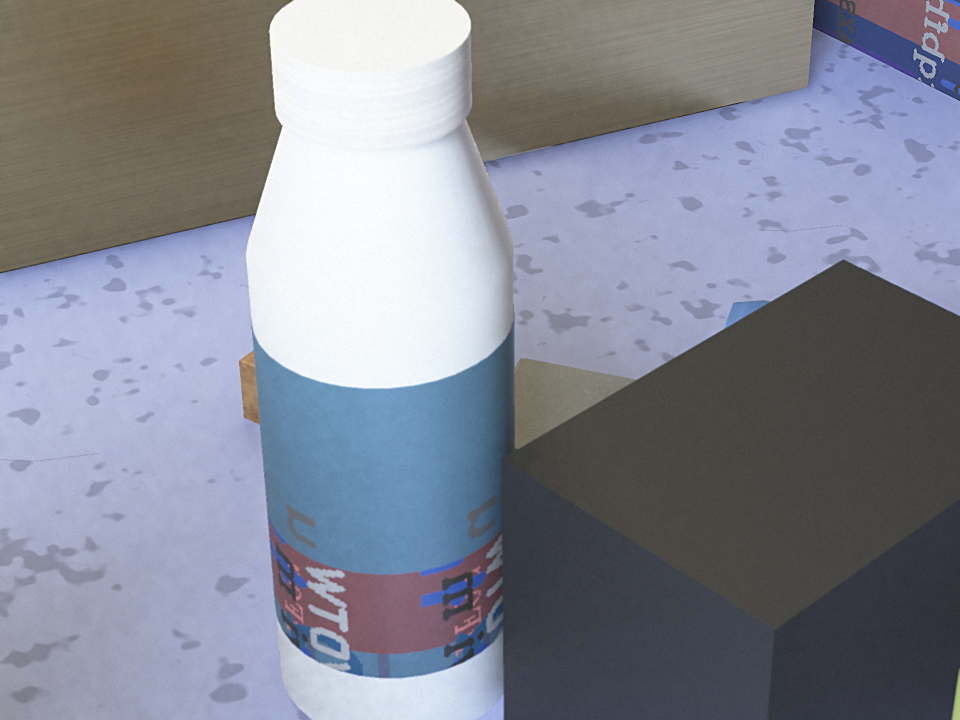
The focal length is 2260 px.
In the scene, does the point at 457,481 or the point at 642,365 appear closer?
the point at 457,481

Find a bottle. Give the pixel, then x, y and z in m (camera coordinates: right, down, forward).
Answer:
(382, 365), at (-0.015, 0.001, 0.346)

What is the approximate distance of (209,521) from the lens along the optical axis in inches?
17.43

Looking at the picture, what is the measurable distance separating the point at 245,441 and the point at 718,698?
0.152m

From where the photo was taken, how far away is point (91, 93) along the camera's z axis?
0.499 meters

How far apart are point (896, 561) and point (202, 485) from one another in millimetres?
161

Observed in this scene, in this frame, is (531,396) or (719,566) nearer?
(719,566)

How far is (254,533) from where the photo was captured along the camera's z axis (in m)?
0.439

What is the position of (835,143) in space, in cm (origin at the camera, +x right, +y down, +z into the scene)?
(8.9, -5.4, 56.3)

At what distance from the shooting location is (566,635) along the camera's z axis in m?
0.366

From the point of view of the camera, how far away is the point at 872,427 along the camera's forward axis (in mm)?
365

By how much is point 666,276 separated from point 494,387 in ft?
0.525

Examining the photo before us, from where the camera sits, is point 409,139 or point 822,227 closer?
point 409,139

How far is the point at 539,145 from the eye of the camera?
1.827 ft

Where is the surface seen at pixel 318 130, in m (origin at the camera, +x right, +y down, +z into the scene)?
(-0.024, -0.034, 0.333)

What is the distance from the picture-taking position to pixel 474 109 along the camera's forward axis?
0.543 meters

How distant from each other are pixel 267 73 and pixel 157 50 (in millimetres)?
27

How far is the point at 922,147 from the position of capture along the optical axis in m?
0.561
